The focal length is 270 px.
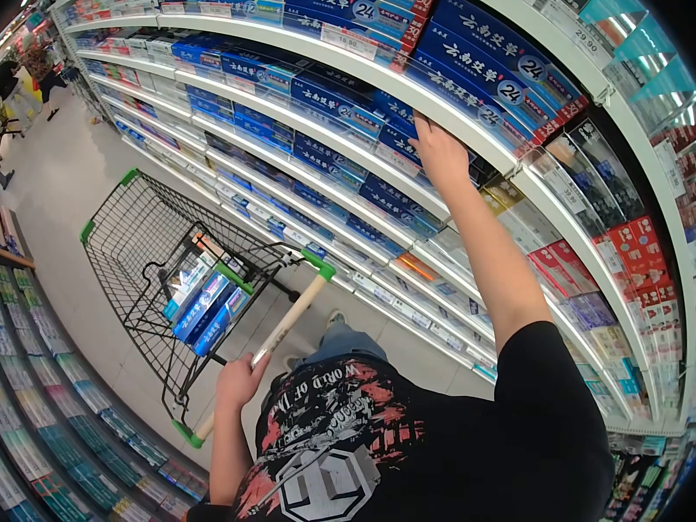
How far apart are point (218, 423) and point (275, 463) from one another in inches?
9.01

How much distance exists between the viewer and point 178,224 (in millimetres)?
970

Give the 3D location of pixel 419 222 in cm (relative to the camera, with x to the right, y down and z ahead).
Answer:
(19.2, -10.3, 69.6)

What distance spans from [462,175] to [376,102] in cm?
22.6

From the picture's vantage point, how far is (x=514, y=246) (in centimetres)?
33.4

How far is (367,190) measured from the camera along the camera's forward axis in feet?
2.302

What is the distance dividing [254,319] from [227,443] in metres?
1.006

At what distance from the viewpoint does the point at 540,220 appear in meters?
0.428

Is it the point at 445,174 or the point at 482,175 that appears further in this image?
the point at 482,175

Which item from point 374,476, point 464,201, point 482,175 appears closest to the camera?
point 374,476

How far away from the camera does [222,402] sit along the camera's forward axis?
0.415 metres

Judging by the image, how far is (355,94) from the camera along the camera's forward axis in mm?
474

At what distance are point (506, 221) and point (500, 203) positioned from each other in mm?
47

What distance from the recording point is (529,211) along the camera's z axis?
432 millimetres

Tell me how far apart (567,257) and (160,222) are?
139.7 centimetres

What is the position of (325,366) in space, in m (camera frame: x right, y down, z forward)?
(-0.039, 0.189, 0.451)

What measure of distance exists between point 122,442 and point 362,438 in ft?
4.679

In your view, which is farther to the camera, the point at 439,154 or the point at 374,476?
the point at 439,154

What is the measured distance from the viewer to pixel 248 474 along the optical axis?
0.230 metres

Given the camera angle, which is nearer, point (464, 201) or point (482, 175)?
point (464, 201)

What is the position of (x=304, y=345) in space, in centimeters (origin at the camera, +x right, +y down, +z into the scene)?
(-22.9, 44.5, 135.7)

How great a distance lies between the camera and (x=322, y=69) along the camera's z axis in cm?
48.2

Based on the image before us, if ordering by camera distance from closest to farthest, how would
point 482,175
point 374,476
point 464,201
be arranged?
point 374,476 → point 464,201 → point 482,175
